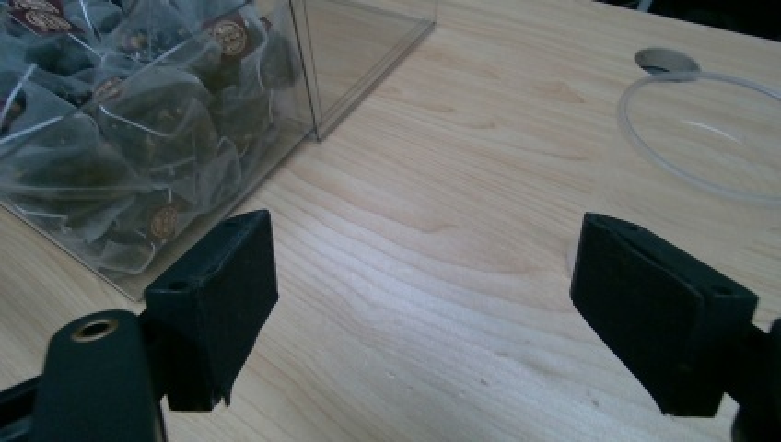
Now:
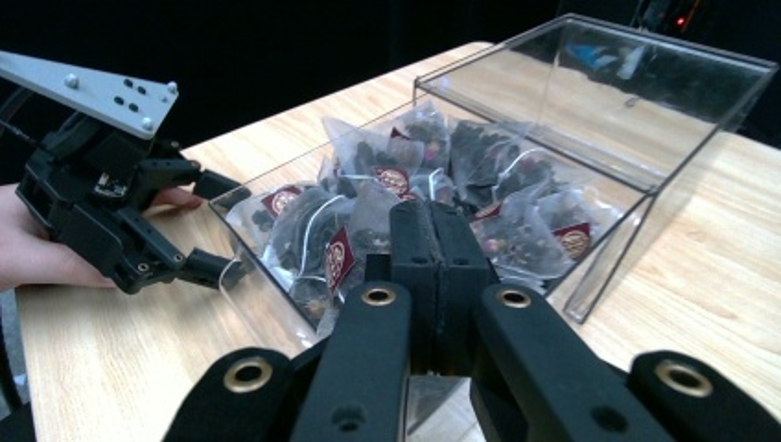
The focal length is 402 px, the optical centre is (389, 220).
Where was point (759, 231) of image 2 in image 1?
[485, 44]
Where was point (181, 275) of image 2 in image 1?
out of view
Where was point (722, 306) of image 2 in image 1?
[444, 104]
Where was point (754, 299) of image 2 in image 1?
[469, 94]
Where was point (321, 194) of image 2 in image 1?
out of view
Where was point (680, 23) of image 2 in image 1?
out of view
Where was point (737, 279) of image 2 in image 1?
[459, 82]
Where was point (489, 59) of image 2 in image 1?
out of view
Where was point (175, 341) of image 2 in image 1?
out of view
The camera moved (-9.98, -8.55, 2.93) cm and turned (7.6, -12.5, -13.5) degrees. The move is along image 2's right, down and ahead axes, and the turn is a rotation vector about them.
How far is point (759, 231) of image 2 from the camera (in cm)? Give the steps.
Same point in image 1: (485, 44)
Lens distortion: small
Without the rotation = (485, 44) rotated by (-7.6, 12.5, 13.5) degrees = (612, 130)
Shift in x = 612 − 759 = -147 px
Pixels from centre = 612 − 389 = 223 px
Depth = (focal length × move right − pixels from centre × move ahead) ÷ shift = (402 × (-9.98) − 223 × 2.93) ÷ (-147) = (-4011.96 − 653.39) ÷ (-147) = -4665.35 ÷ (-147) = 31.7 cm
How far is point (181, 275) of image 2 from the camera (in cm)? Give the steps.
Same point in image 1: out of view, so can't triangulate
Depth by eye ≈ 24.8 cm
